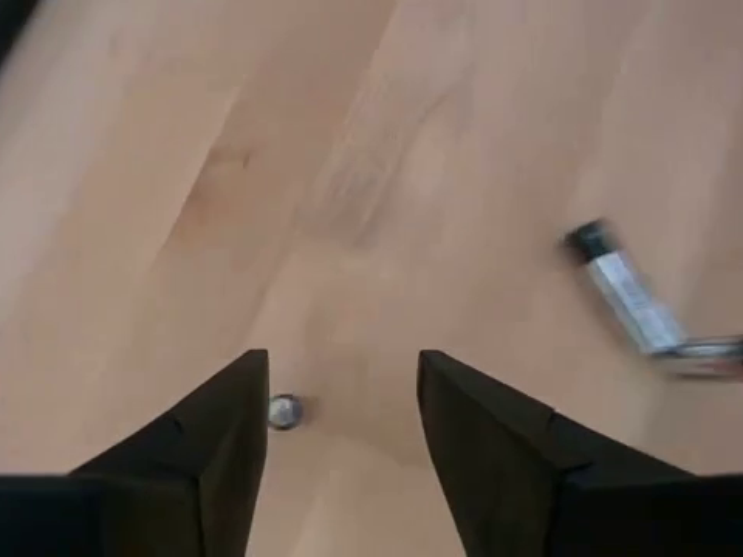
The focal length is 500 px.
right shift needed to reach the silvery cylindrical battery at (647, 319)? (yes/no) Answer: yes
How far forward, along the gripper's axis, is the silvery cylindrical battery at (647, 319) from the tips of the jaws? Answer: The silvery cylindrical battery at (647, 319): 6 cm.
